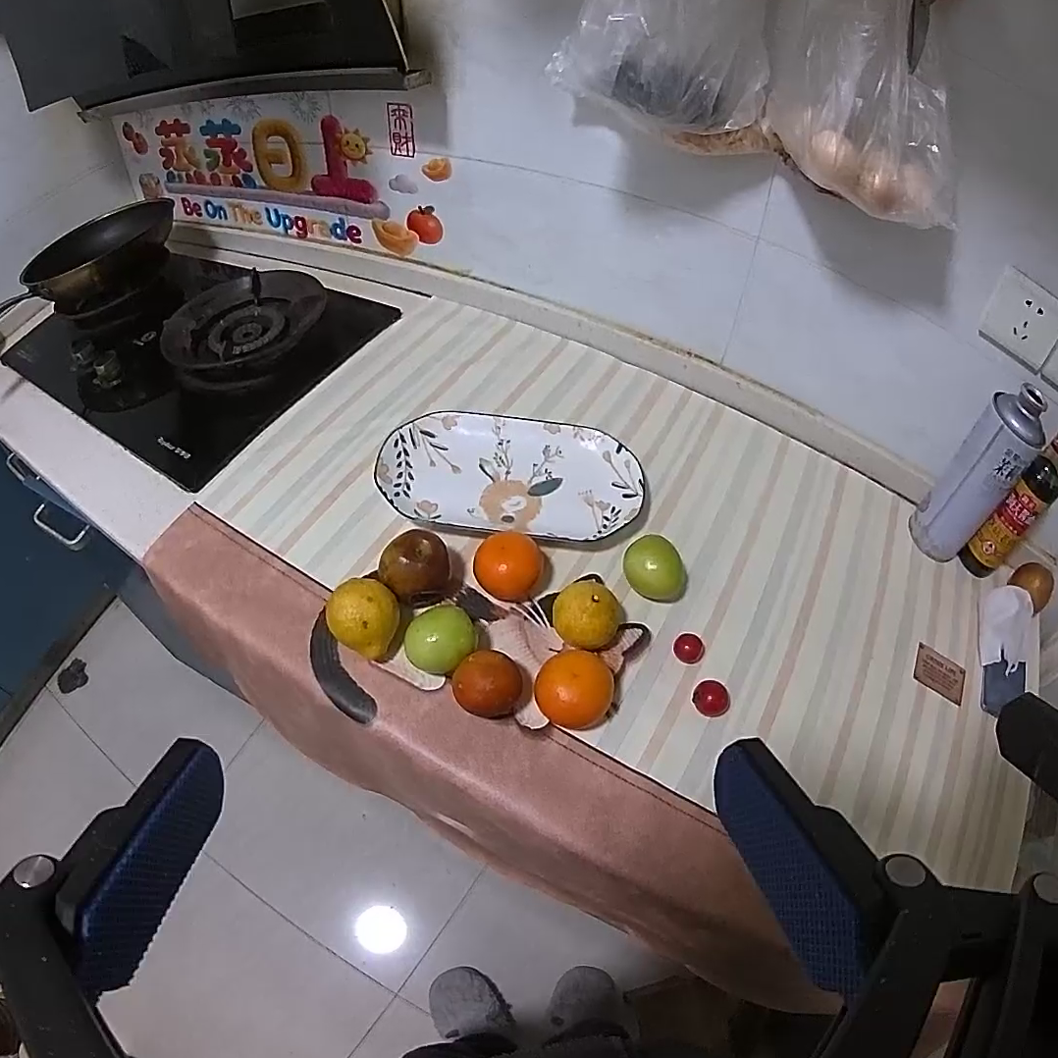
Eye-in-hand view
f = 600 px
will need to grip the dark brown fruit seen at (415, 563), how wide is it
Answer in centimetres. 6.7 cm
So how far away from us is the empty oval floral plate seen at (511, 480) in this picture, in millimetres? 626 mm
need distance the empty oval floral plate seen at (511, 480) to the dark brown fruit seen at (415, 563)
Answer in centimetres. 16.7 cm
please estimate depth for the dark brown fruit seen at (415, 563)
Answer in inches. 20.3 in
